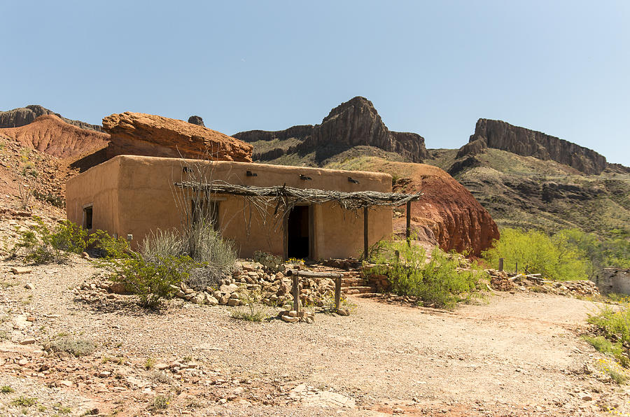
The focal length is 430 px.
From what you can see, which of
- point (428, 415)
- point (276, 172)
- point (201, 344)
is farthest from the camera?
point (276, 172)

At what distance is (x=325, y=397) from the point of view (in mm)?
4184

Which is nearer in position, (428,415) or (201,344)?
(428,415)

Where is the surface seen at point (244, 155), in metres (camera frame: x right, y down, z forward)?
(-4.19, -3.14, 25.88)

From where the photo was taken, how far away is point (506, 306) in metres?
11.4

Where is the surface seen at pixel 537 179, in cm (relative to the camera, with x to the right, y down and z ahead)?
(2506, -327, 4888)

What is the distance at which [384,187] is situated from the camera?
1520 centimetres

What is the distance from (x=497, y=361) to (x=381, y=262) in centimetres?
596

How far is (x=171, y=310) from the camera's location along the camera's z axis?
680 cm

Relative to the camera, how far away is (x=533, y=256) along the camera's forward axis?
20.5 meters

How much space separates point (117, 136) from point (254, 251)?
13.9 m

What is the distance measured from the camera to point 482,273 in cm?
1255

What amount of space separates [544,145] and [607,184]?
26.1 meters

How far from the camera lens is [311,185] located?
13.6m

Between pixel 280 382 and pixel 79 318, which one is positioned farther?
pixel 79 318

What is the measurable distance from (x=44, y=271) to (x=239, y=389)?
575cm

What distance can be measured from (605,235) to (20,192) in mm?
40821

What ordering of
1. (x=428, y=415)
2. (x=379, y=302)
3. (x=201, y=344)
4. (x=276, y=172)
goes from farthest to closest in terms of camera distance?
(x=276, y=172) → (x=379, y=302) → (x=201, y=344) → (x=428, y=415)

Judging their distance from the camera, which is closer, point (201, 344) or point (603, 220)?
point (201, 344)

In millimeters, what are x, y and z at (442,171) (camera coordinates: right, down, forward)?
(7793, -2297, 26672)

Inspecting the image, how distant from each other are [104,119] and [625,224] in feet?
134

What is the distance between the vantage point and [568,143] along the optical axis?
7381 cm

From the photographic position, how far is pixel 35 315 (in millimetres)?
5859
